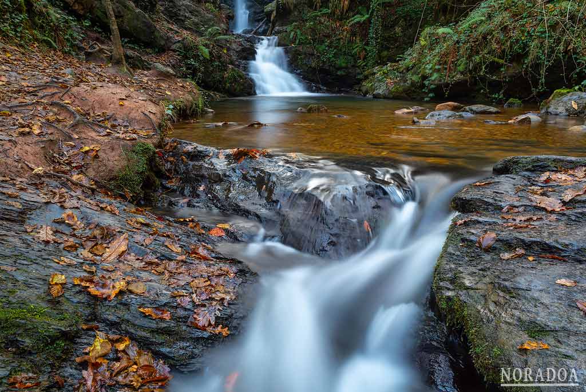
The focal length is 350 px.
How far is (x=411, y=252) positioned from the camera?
3.69m

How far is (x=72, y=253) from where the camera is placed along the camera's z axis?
2.38 metres

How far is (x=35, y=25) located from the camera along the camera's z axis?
8.77 m

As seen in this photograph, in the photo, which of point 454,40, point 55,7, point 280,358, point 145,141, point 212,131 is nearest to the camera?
point 280,358

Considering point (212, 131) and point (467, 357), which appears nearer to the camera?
point (467, 357)

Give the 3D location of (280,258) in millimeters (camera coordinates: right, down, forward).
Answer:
(-134, 650, 3656)

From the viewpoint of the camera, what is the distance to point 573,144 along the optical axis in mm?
6066

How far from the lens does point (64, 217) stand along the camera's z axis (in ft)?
8.86

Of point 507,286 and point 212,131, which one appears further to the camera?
point 212,131

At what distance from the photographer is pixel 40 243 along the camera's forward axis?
2314 mm

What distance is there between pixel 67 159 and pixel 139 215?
127 cm

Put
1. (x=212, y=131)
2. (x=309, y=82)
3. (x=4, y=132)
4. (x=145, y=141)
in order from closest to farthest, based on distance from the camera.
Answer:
(x=4, y=132) < (x=145, y=141) < (x=212, y=131) < (x=309, y=82)

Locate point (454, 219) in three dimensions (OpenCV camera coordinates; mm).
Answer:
(1553, 228, 3387)

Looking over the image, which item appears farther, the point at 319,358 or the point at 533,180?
the point at 533,180

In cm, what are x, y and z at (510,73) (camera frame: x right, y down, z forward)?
(762, -430, 1234)

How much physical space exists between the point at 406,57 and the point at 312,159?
14.1 meters

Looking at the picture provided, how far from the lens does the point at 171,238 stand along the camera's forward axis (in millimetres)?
3129

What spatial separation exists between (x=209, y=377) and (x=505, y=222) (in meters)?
2.64

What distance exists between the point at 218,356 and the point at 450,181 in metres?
3.60

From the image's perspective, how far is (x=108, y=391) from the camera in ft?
5.87

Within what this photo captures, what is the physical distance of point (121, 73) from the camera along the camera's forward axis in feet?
28.5

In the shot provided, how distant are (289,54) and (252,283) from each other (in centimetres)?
1919

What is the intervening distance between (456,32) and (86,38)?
1298cm
